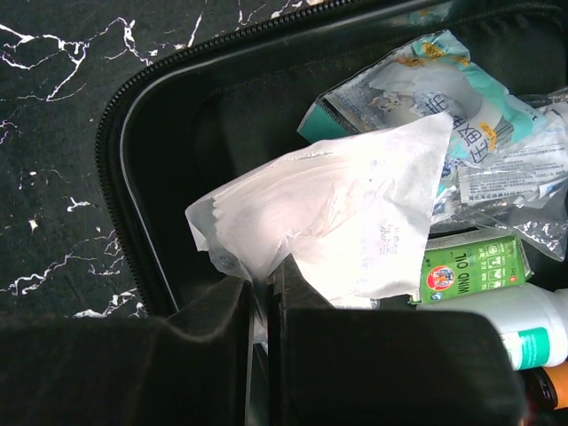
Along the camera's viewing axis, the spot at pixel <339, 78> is 182 millimetres out.
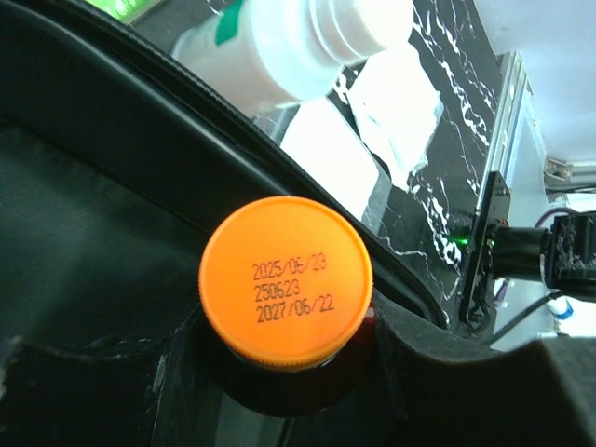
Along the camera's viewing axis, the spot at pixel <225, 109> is 84 millimetres out.
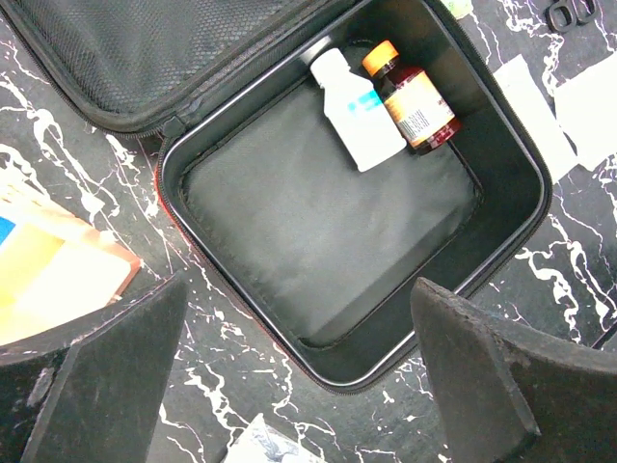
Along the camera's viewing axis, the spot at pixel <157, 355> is 120 millimetres out.
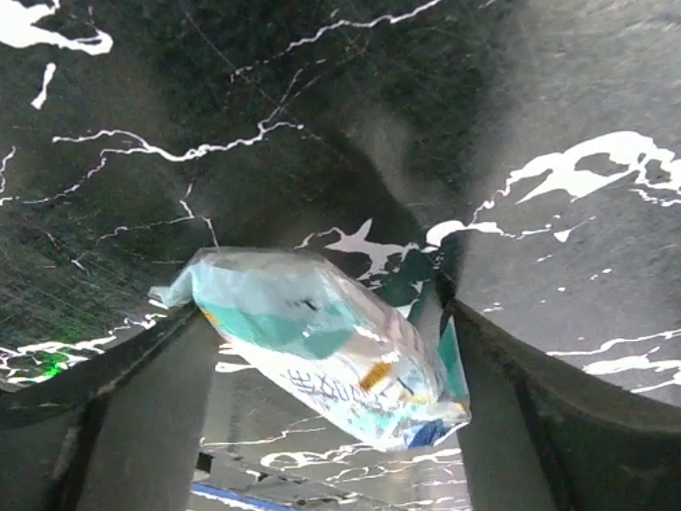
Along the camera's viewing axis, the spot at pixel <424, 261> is 133 millimetres out.
